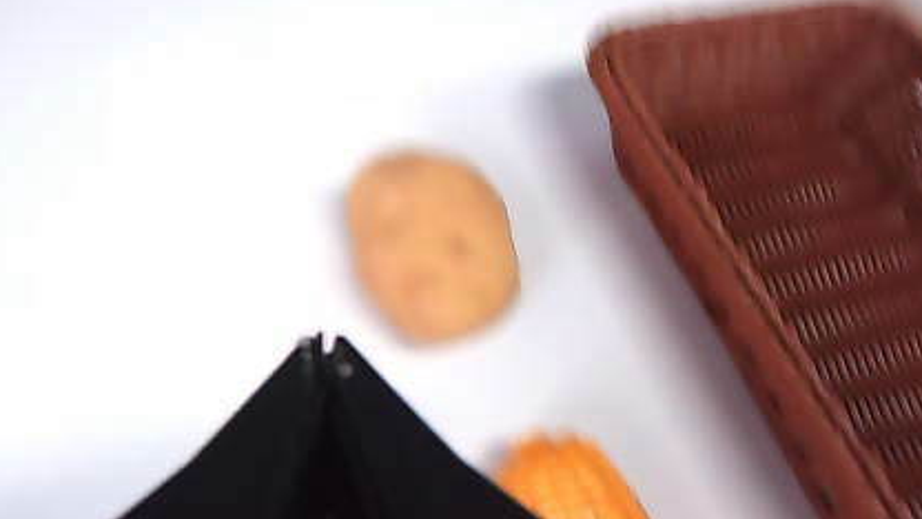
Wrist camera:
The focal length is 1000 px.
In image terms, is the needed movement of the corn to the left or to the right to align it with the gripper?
left
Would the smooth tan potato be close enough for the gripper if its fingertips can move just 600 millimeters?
yes
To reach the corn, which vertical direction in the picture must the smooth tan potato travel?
down
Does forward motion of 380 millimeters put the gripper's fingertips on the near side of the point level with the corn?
no
